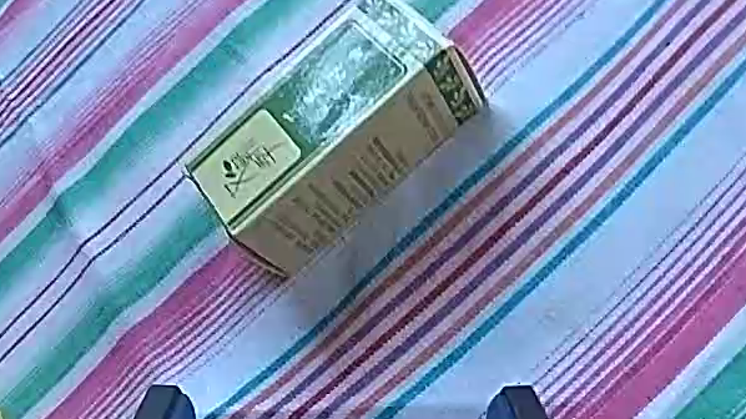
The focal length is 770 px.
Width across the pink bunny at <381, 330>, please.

There isn't a pink bunny in this view.

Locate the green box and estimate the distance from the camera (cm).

<337, 140>, 17.9 cm

